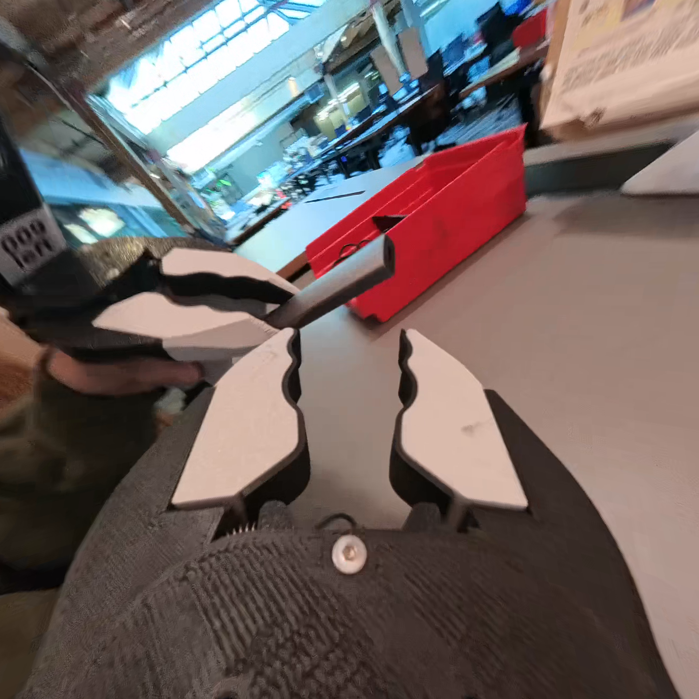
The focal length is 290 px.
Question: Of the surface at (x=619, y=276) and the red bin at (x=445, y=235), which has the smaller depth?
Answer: the surface at (x=619, y=276)

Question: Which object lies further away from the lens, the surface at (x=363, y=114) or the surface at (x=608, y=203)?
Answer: the surface at (x=363, y=114)

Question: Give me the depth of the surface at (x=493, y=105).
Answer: 4446 mm

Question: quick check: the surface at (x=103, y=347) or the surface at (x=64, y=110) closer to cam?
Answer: the surface at (x=103, y=347)

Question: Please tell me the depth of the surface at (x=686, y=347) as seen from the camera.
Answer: 190 mm

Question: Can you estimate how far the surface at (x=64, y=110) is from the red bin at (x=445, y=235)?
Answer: 5745 mm

